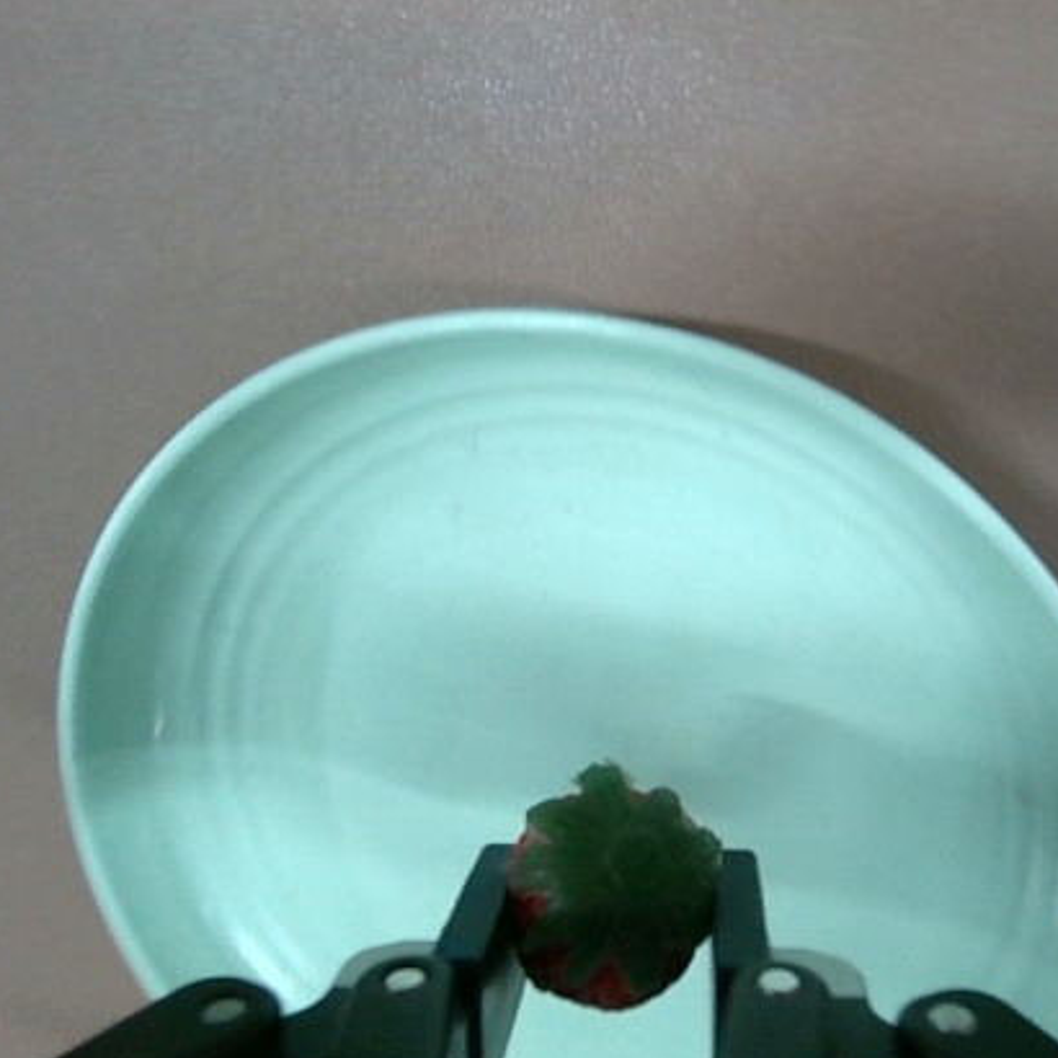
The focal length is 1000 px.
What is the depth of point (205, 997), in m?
0.11
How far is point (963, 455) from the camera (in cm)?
16.6
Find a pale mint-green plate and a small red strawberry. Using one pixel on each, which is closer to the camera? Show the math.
Pale mint-green plate: at (468, 556), depth ≈ 18.2 cm
Small red strawberry: at (615, 870), depth ≈ 13.9 cm
Compare the depths: 13.9 < 18.2
Closer to the camera: small red strawberry
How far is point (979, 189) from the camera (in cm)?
15.2
